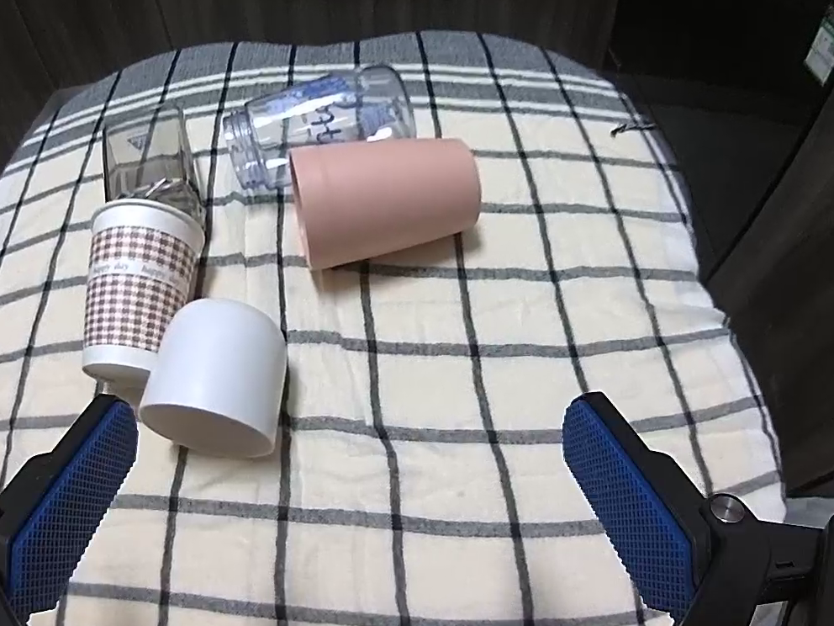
How about the white cup at (217, 379), does it exceed 0.04 m across?
yes
What depth would a depth sensor at the camera report for the cloth at (409, 585) in metres?
0.213 m or so.
I want to know how far the white cup at (217, 379) is from the cloth at (409, 585). [metres]
approx 0.138 m
i need the depth for the white cup at (217, 379)
[metres]
Looks like 0.222 m.
